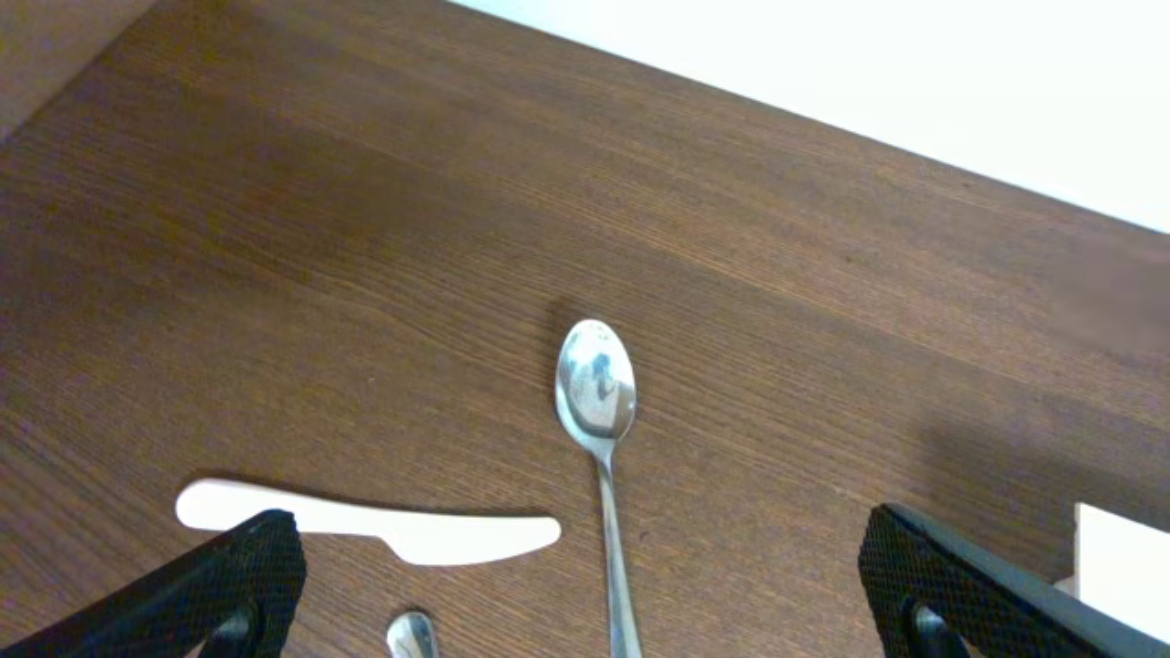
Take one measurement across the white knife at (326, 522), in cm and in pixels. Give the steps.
Real span ~ 17.3 cm
Edges: (176, 505), (542, 548)
Apparent span = sqrt((542 - 176)**2 + (548 - 505)**2) = 369 px
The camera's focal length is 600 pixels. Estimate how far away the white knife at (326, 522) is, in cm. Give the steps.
Depth = focal length * real span / apparent span = 600 * 17.3 / 369 = 28.1 cm
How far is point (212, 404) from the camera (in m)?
0.300
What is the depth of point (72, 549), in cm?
26.7
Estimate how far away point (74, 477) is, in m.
0.281
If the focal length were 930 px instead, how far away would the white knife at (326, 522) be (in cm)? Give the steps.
Depth = focal length * real span / apparent span = 930 * 17.3 / 369 = 43.6 cm
